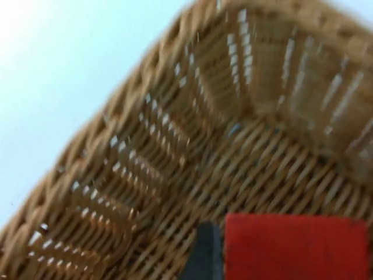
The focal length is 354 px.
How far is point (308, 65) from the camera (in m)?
0.16
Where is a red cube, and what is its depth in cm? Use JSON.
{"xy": [294, 248], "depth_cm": 12.6}
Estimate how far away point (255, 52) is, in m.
0.17
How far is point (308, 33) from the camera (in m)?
0.14
